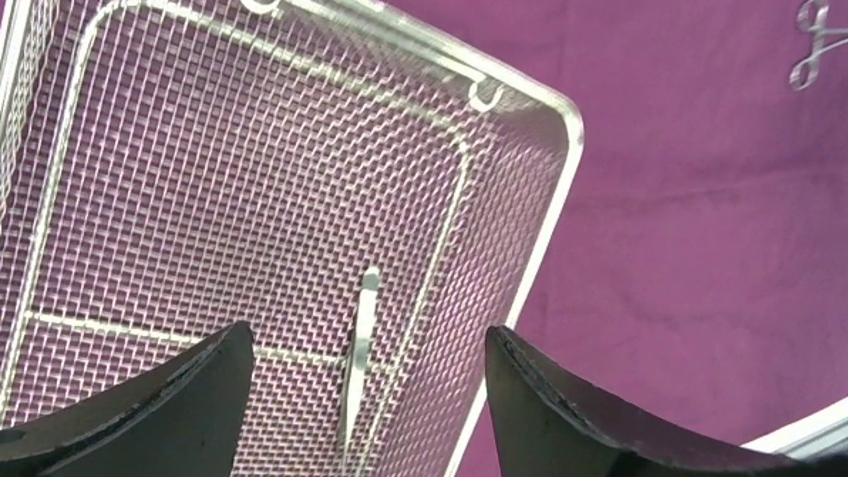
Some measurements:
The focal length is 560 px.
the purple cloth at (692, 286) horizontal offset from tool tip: 0.26 m to the right
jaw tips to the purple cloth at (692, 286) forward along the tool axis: 0.22 m
